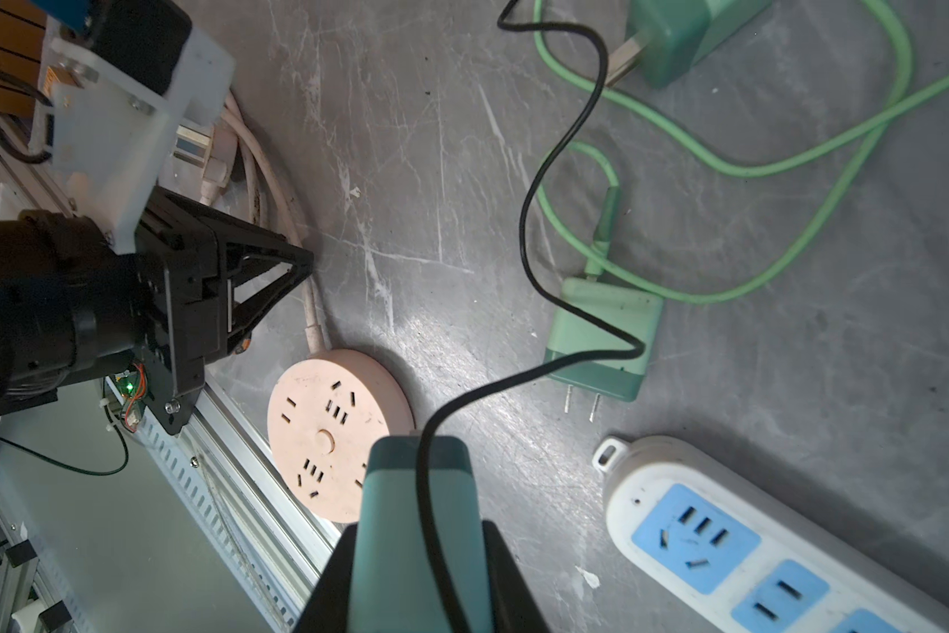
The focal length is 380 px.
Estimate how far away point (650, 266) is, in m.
0.175
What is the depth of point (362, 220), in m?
0.239
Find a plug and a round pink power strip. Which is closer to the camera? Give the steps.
Plug: at (675, 31), depth ≈ 12.8 cm
Round pink power strip: at (339, 403), depth ≈ 22.9 cm
Depths: 12.8 < 22.9
Closer: plug
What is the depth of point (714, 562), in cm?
15.3
